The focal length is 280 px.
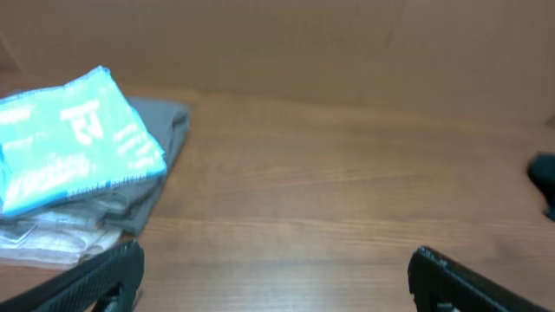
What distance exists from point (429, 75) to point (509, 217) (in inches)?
14.95

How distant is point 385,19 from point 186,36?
0.43 metres

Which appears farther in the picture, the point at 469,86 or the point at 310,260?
the point at 469,86

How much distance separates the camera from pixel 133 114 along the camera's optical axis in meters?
0.44

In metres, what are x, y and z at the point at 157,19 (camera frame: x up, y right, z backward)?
(0.277, -0.244, -0.563)

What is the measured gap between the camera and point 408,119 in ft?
2.57

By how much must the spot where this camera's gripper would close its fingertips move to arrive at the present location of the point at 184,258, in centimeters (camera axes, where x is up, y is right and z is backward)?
(-10.9, -13.2, -29.9)

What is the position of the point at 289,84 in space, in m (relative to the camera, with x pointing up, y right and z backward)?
(0.182, 0.026, -0.708)

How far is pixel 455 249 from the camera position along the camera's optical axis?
0.49 metres

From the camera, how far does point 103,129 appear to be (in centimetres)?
42.2

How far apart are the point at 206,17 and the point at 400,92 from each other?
1.718 feet

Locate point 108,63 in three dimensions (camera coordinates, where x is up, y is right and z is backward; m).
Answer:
(0.207, -0.376, -0.619)

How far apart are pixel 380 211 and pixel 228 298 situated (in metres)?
0.31

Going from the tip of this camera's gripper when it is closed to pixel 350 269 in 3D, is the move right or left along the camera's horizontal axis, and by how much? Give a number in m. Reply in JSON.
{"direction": "right", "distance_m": 0.111}

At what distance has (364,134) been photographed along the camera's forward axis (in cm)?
69.0

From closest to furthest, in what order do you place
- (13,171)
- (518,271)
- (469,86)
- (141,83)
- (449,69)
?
(13,171)
(518,271)
(141,83)
(449,69)
(469,86)

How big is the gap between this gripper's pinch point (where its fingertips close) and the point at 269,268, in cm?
33.6

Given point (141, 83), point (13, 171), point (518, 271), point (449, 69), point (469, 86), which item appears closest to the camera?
point (13, 171)

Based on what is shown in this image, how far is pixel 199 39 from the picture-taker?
23.65 inches

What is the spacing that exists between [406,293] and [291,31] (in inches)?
21.20

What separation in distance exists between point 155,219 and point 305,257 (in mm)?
236

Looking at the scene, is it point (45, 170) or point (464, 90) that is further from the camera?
point (464, 90)

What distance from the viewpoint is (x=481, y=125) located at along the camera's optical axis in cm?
83.9

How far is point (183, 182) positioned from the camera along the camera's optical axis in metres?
0.49

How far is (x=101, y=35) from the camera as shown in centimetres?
57.3

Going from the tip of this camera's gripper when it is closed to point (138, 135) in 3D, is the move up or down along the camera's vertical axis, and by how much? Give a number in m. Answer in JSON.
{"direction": "up", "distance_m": 0.066}

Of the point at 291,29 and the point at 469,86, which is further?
the point at 469,86
